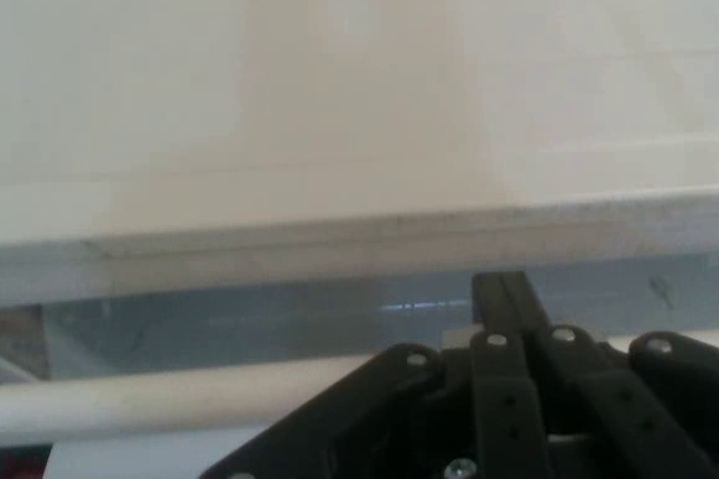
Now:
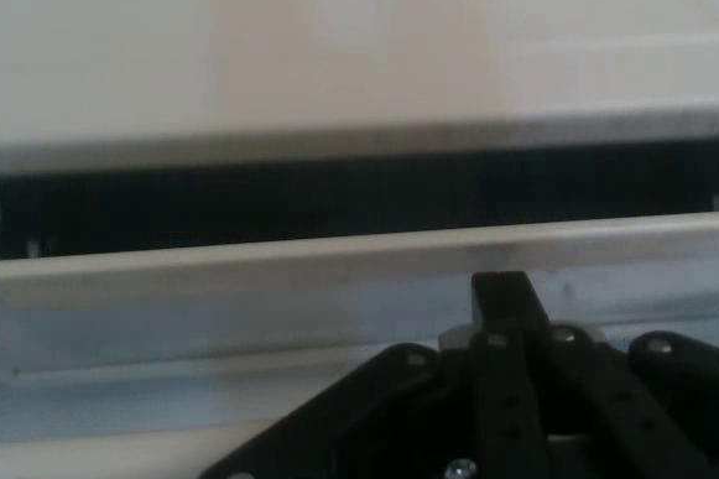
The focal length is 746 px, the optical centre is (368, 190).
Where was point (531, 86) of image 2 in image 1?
[515, 184]
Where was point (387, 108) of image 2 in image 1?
[403, 203]
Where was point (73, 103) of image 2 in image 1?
[167, 204]
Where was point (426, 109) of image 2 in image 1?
[433, 204]
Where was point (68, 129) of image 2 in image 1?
[165, 224]
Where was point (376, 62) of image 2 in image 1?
[395, 167]
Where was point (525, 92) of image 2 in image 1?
[510, 189]
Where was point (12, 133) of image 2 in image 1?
[124, 228]
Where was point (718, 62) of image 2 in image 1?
[663, 163]
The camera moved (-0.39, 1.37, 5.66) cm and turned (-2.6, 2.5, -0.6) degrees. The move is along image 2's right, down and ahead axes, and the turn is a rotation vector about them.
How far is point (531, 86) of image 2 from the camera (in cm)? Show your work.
In image 1: (515, 184)
Lens distortion: small
With the camera's turn undone = (515, 184) rotated by (2.6, -2.5, 0.6) degrees = (482, 152)
Parallax in y = 152 - 86 = 66 px
Pixels from centre = 152 - 190 = -38 px
Depth = (focal length * move down - pixels from centre * move ahead) / parallax = (746 * 1.37 - (-38) * 5.66) / 66 = (1022.02 - (-215.08)) / 66 = 1237.1 / 66 = 18.7 cm
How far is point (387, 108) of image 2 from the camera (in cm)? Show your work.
In image 1: (403, 203)
Lens distortion: small
With the camera's turn undone = (403, 203) rotated by (2.6, -2.5, 0.6) degrees = (370, 169)
Parallax in y = 169 - 108 = 61 px
Pixels from centre = 169 - 190 = -21 px
Depth = (focal length * move down - pixels from centre * move ahead) / parallax = (746 * 1.37 - (-21) * 5.66) / 61 = (1022.02 - (-118.86)) / 61 = 1140.88 / 61 = 18.7 cm
